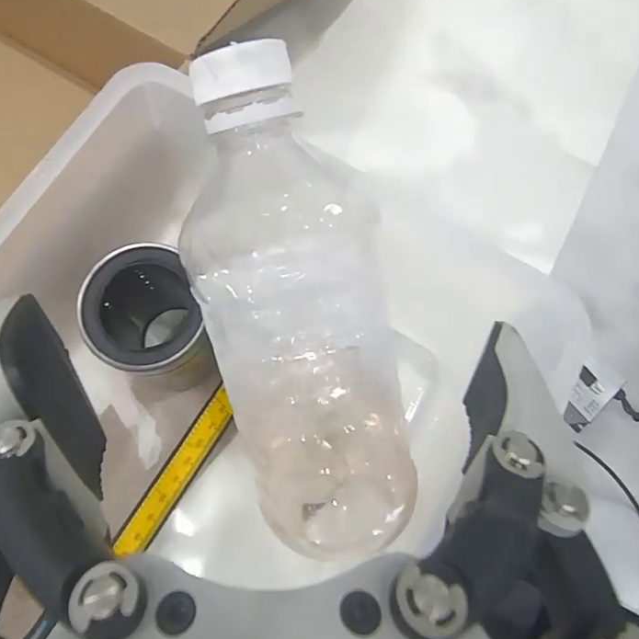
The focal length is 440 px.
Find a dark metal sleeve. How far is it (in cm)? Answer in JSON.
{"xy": [138, 320], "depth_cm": 20.8}
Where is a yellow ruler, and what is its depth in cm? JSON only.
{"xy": [176, 473], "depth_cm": 20.4}
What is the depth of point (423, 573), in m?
0.061
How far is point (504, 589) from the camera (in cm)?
6.5
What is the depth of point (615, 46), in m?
0.306
